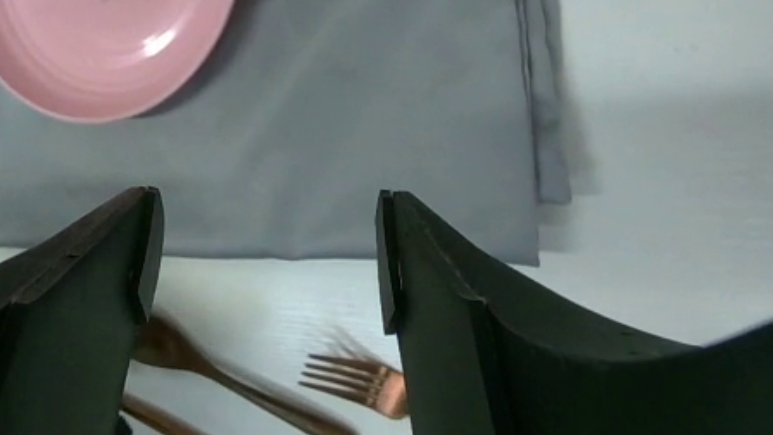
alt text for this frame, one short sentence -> A gripper above a white table with a grey cloth, a pink dish and copper-coloured cutlery.
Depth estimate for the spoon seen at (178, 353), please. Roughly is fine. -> 40 cm
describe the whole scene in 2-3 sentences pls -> Two dark gripper fingers reach in over a white surface. A folded grey cloth covers much of the upper part of the view, with a shiny pink dish on it at the top left. Copper-toned utensils, including a fork and a spoon, lie on the white surface below the cloth, partly hidden by the fingers.
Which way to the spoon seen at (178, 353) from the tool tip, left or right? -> left
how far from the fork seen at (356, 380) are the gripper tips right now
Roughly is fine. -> 25 cm
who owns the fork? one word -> Unknown
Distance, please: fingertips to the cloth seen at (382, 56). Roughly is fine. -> 19 cm
